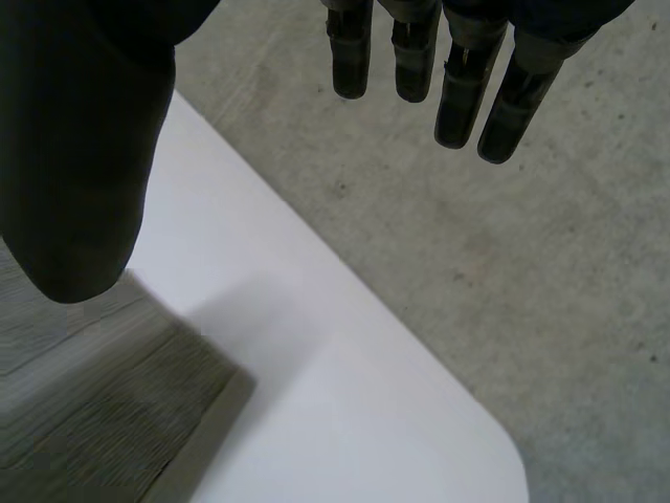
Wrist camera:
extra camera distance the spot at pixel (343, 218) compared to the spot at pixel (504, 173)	80 mm
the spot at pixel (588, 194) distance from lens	486 mm
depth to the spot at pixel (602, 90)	458 mm
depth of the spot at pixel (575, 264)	508 mm
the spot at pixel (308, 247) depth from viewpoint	565 mm
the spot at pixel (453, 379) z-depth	583 mm
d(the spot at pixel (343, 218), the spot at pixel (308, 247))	69 mm
